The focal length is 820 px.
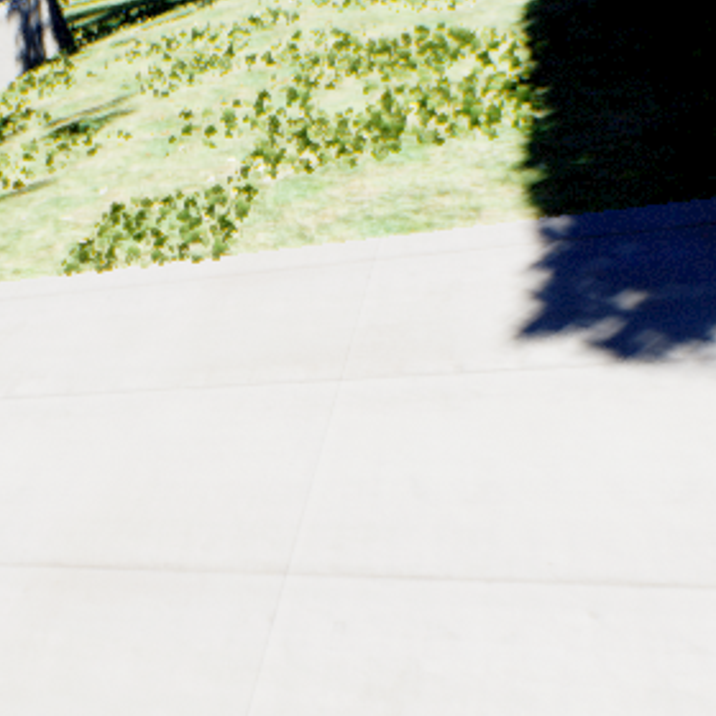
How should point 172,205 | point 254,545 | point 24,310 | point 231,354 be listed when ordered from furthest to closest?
point 172,205 → point 24,310 → point 231,354 → point 254,545

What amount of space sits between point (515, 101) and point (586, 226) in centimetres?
243

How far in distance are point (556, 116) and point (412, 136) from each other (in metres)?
1.07

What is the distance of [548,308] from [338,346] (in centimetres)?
105

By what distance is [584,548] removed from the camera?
2921 millimetres

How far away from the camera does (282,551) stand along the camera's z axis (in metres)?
3.10

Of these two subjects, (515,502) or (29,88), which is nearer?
(515,502)

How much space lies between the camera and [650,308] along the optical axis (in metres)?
4.11

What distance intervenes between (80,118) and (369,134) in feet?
15.3

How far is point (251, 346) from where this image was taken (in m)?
4.45

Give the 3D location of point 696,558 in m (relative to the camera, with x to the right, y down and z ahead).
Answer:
(1.07, 0.66, 2.82)

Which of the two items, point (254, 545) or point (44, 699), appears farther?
point (254, 545)

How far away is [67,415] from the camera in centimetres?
417

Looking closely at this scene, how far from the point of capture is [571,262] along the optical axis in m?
4.62

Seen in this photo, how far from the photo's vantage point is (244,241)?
225 inches

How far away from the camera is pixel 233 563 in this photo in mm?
3083

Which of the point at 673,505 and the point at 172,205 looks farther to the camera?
the point at 172,205

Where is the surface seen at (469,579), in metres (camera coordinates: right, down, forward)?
(0.36, 0.77, 2.87)

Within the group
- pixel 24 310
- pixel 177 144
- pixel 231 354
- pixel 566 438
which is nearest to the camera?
pixel 566 438

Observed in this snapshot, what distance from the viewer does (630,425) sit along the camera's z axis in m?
3.43

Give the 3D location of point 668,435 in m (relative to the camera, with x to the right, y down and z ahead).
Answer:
(1.15, 0.31, 3.34)

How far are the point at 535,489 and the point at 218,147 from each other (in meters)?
5.53

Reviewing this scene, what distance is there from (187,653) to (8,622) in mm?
800
